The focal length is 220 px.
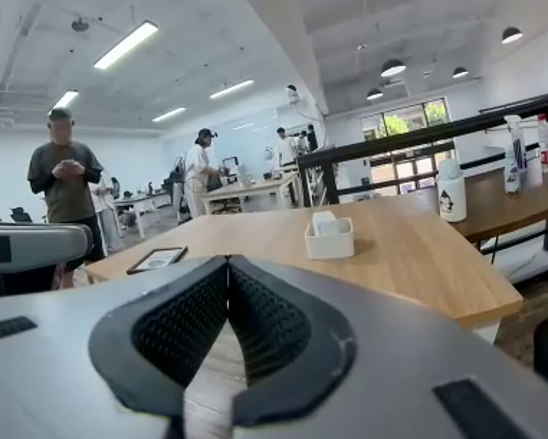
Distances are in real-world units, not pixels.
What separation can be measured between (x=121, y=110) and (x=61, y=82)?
6.719ft

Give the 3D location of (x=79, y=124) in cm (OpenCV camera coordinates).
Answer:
(-484.1, -210.0, 370.5)

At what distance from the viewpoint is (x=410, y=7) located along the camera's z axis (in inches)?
110.43

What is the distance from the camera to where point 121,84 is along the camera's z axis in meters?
3.63

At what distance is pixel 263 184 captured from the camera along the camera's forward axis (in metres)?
2.35

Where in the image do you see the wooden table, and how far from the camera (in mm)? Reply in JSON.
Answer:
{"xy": [416, 274], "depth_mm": 463}

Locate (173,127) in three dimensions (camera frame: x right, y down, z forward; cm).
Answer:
(-297.6, -265.4, 555.5)

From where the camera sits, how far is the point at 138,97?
14.924 feet

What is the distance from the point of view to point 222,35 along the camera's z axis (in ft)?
10.18

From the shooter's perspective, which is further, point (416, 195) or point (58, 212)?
point (58, 212)

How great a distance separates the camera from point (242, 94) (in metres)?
5.16

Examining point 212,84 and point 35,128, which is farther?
point 212,84

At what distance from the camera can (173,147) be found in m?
5.63

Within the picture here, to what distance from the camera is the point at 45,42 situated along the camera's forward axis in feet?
4.67

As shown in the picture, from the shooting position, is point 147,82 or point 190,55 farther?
point 147,82

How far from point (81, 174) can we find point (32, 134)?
4.45 metres

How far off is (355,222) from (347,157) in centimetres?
46.9

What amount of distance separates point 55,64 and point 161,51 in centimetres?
218.5

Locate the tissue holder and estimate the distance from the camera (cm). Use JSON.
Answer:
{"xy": [328, 242], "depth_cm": 59.5}
